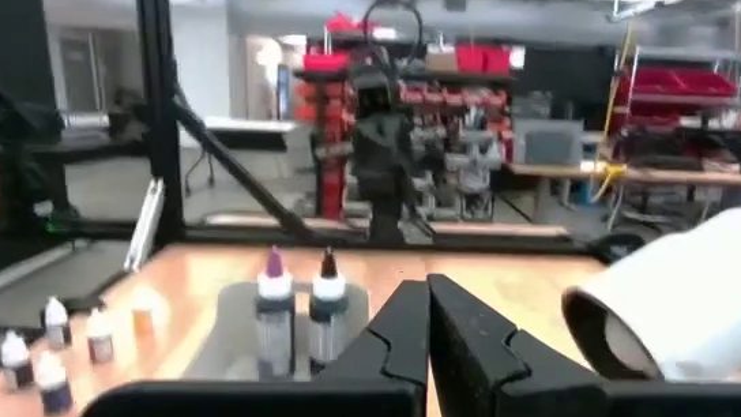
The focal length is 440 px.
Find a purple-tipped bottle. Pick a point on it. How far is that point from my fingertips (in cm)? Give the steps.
Where the fingertips would meet: at (426, 289), depth ≈ 10.9 cm
Purple-tipped bottle: at (274, 301), depth ≈ 37.4 cm
Forward = object depth − fingertip depth = 37.4 − 10.9 = 26.5 cm
Right of the fingertips ≈ -10.3 cm
Down from the fingertips ≈ 5.5 cm
Straight-line distance = √(forward² + right² + down²) = √(26.5² + (-10.3)² + 5.5²) = 29.0 cm
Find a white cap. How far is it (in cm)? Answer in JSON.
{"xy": [56, 312], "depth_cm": 42.7}
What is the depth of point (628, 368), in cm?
34.9
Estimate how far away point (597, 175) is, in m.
2.221
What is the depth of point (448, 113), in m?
2.216
